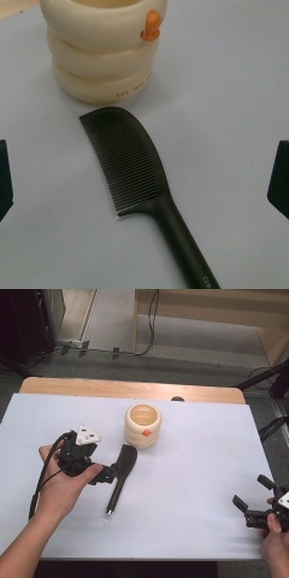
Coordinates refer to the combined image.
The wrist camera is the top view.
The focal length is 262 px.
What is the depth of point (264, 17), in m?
0.353
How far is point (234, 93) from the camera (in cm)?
28.2
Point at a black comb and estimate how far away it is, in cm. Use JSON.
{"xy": [140, 181], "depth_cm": 21.6}
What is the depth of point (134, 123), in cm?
24.8
